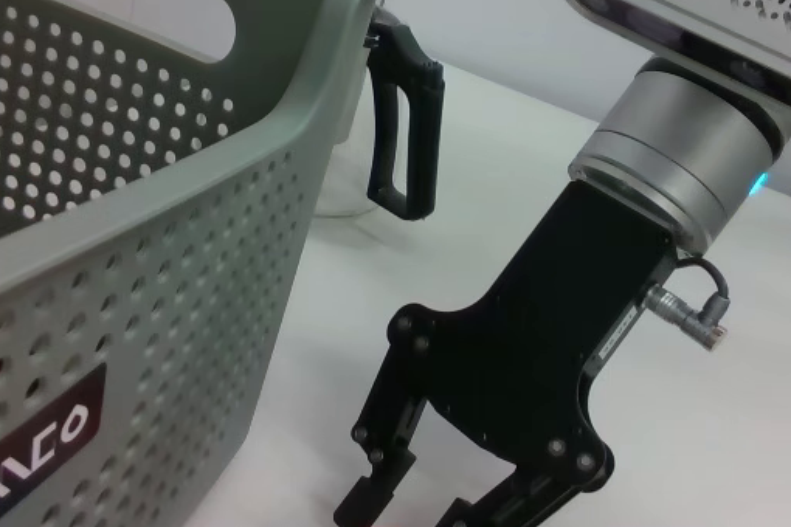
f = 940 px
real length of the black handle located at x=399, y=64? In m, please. 0.109m
